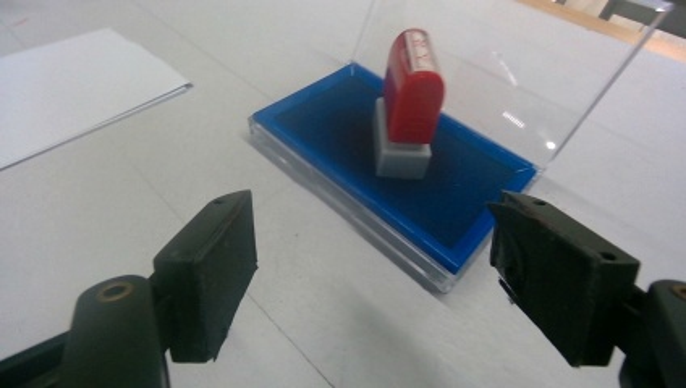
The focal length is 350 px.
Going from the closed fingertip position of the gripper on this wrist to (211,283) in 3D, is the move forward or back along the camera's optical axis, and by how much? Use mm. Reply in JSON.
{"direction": "back", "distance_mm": 41}

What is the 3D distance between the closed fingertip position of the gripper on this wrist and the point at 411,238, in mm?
49

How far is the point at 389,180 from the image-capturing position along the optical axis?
0.568ft

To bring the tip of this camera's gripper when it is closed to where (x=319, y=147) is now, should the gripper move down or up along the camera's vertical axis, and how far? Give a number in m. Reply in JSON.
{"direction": "up", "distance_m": 0.030}

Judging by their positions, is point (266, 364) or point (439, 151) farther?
point (439, 151)

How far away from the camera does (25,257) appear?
0.490ft

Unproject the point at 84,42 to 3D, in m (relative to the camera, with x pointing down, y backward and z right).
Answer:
(-0.110, -0.255, -0.188)

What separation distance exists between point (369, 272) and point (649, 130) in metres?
0.23

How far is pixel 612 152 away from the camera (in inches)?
8.82

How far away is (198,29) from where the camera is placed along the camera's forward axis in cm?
27.9

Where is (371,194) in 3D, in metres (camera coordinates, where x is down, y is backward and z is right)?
(0.001, -0.165, 0.014)

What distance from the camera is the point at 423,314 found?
5.85 inches

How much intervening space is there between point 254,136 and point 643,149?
0.25 meters

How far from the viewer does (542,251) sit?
0.261 feet

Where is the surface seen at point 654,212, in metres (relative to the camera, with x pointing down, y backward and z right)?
(0.011, -0.196, 0.175)

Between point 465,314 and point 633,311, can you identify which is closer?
point 633,311

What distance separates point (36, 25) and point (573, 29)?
1.515ft

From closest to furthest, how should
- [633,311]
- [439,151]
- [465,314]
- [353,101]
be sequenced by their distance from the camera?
[633,311] < [465,314] < [439,151] < [353,101]

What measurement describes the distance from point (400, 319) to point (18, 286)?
15.6 centimetres

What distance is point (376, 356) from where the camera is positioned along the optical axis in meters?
0.14

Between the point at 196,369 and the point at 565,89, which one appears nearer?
the point at 196,369

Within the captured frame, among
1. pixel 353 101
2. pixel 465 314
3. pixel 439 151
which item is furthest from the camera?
pixel 353 101

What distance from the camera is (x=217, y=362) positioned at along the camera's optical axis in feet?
0.43

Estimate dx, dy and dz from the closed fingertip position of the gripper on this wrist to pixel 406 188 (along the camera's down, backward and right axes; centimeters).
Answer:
(-0.9, -5.9, 2.3)

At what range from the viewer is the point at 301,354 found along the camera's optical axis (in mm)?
135

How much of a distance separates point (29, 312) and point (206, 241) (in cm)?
11.9

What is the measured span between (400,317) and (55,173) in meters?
0.18
